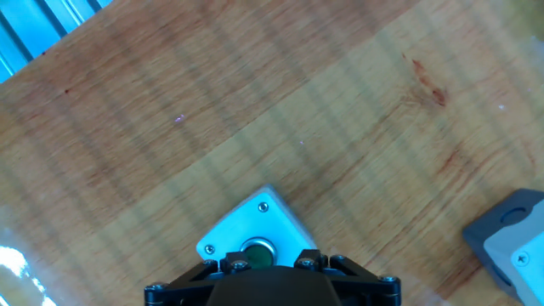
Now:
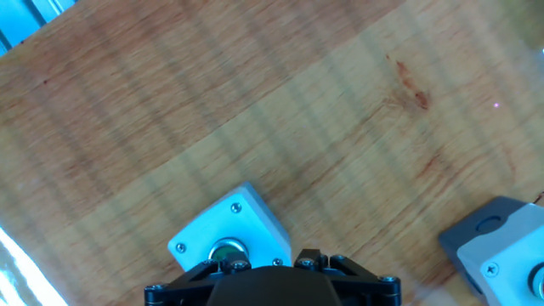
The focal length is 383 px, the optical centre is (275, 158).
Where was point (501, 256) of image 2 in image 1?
[532, 244]
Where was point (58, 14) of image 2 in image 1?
[78, 24]
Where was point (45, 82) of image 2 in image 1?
[66, 91]
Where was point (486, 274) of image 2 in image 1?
[517, 263]
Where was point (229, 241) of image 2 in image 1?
[258, 241]
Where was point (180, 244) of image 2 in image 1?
[208, 246]
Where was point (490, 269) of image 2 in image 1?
[520, 259]
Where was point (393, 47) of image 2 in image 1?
[408, 46]
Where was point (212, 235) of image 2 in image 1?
[240, 236]
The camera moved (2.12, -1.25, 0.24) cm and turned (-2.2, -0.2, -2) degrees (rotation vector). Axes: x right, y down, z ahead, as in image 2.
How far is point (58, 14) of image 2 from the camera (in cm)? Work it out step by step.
Match in image 1: (78, 24)
Lens distortion: small
Corrected for the turn = (78, 24) rotated by (2.2, 0.2, 2) degrees = (82, 1)
Disparity in x = 82 - 58 = 24 px
Pixels from centre = 82 - 275 = -193 px
Depth = (focal length × move right - pixels from centre × move ahead) / disparity = (383 × 2.12 - (-193) × 0.24) / 24 = (811.96 - (-46.32)) / 24 = 858.28 / 24 = 35.8 cm
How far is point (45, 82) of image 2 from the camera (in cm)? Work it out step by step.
Match in image 1: (66, 91)
Lens distortion: small
Corrected for the turn = (66, 91) rotated by (2.2, 0.2, 2) degrees = (69, 69)
Disparity in x = 69 - 45 = 24 px
Pixels from centre = 69 - 275 = -206 px
Depth = (focal length × move right - pixels from centre × move ahead) / disparity = (383 × 2.12 - (-206) × 0.24) / 24 = (811.96 - (-49.44)) / 24 = 861.4 / 24 = 35.9 cm
